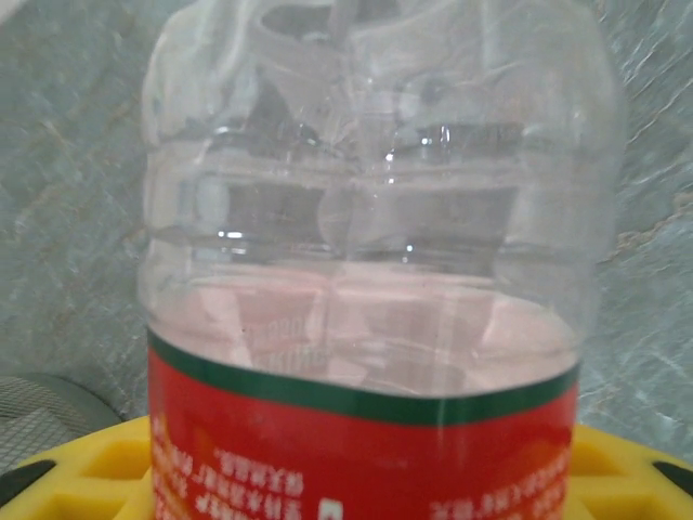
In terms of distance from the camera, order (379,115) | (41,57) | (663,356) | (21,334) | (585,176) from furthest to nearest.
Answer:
(41,57)
(21,334)
(379,115)
(585,176)
(663,356)

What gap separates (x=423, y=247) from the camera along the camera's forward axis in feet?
0.61

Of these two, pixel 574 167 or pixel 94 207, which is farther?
pixel 94 207

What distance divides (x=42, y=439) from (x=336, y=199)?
17.1 cm

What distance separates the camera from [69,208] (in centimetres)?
24.1

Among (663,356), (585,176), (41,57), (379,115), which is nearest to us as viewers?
(663,356)

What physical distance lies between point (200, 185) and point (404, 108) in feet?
0.36

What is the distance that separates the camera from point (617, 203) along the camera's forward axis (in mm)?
159

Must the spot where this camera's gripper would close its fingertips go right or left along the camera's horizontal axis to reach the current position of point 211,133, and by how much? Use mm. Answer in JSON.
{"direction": "left", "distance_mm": 74}

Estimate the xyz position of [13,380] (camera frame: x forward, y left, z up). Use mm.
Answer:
(209, 168, -62)

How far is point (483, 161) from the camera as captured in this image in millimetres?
190

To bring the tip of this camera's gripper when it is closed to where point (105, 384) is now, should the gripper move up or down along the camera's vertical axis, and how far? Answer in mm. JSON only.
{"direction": "down", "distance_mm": 29}

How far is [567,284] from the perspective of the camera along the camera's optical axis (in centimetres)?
16.2

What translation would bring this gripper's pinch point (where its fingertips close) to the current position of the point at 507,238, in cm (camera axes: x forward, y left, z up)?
(8.6, -6.6, 4.3)

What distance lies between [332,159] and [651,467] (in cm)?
17.7

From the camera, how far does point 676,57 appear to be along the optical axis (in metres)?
0.16

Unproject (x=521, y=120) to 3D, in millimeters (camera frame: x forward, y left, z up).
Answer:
(188, -76, 60)

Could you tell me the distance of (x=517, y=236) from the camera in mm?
178

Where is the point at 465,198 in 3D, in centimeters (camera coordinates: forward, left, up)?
(18.8, -5.1, 2.6)

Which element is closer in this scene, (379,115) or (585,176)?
(585,176)

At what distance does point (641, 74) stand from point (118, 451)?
0.683 ft

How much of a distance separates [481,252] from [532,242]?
2.1 cm

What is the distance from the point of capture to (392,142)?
8.01 inches

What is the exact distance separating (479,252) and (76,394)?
0.20m

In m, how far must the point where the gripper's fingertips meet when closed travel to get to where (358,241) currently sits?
0.11

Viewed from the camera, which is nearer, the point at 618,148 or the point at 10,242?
the point at 618,148

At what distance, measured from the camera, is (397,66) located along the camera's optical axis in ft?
0.68
